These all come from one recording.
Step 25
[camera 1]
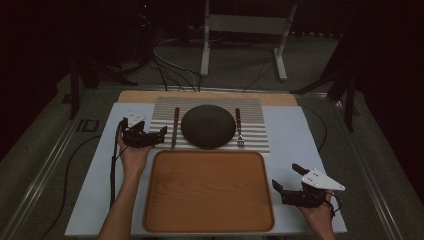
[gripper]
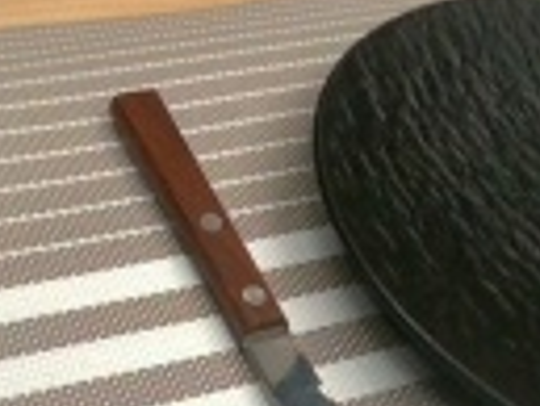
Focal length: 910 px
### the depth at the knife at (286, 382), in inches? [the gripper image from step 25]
Approx. 8.6 inches.

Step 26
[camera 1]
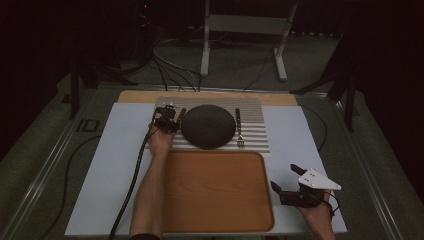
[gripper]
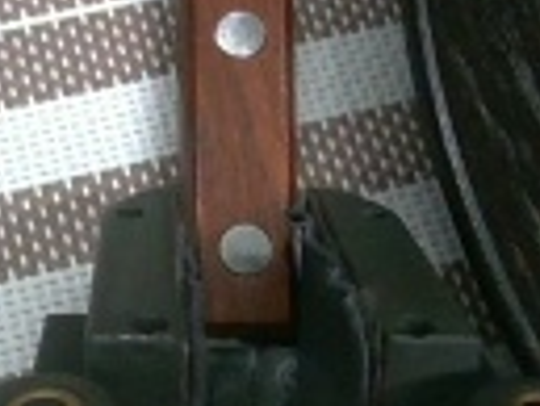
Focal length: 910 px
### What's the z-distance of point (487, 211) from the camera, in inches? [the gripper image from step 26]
Approx. 3.8 inches.

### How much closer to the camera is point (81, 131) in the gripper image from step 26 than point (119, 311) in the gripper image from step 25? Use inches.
4.6 inches.

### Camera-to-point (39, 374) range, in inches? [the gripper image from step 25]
Approx. 8.4 inches.

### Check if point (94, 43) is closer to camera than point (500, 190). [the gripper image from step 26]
No.

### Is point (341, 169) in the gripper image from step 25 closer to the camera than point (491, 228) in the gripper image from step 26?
No.

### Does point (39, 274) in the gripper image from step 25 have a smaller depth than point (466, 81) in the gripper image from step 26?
No.

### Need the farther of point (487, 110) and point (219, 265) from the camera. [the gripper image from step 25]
Point (487, 110).

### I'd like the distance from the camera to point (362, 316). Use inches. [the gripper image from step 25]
Approx. 9.7 inches.

